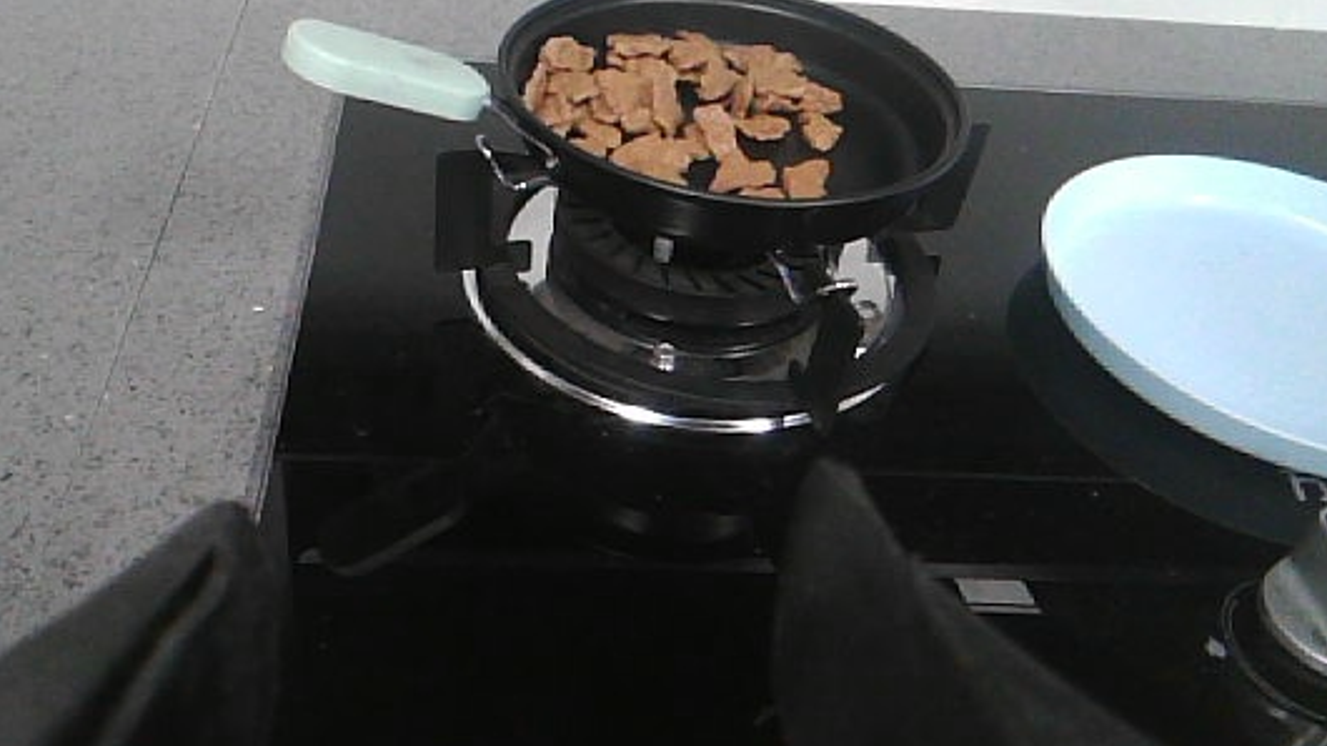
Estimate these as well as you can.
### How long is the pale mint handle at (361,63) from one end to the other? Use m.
0.063 m

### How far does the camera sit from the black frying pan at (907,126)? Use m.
0.451 m

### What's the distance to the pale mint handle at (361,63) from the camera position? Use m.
0.354 m

